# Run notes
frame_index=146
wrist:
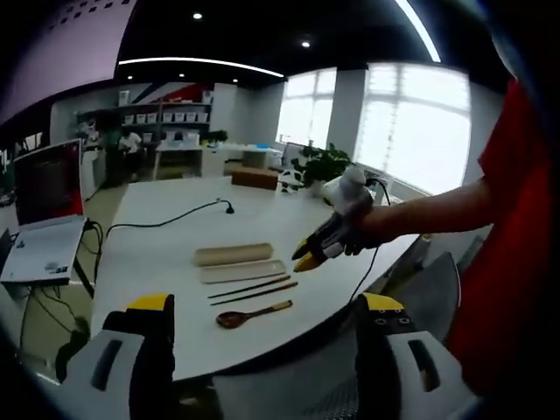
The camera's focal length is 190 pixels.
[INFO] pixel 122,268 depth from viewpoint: 0.38 m
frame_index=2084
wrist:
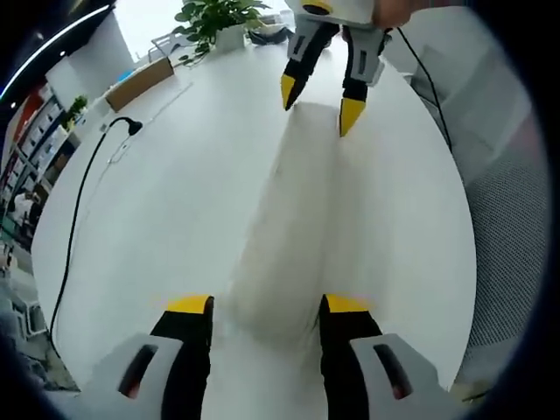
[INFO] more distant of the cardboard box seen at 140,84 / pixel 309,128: the cardboard box seen at 140,84
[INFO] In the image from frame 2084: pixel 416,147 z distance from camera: 0.18 m
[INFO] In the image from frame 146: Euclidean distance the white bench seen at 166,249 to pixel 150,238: 0.10 m
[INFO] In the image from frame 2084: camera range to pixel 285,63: 0.36 m
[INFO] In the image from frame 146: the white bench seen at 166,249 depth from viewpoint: 0.50 m
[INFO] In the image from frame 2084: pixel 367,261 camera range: 0.13 m
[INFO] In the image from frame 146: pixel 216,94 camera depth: 4.90 m
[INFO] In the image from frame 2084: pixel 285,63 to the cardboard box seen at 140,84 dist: 0.57 m
